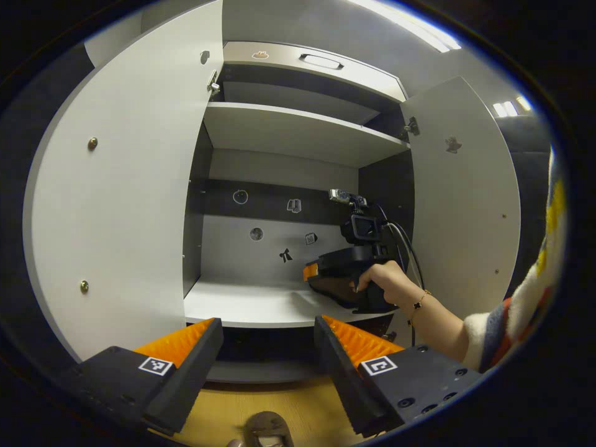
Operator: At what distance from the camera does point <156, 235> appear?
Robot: 18.0 centimetres
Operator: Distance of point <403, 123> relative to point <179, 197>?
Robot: 58.4 centimetres
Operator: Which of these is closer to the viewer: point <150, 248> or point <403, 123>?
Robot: point <150, 248>
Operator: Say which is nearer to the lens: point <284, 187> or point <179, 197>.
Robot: point <179, 197>
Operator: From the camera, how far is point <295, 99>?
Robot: 50.3 centimetres
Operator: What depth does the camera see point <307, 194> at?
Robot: 61.8 centimetres
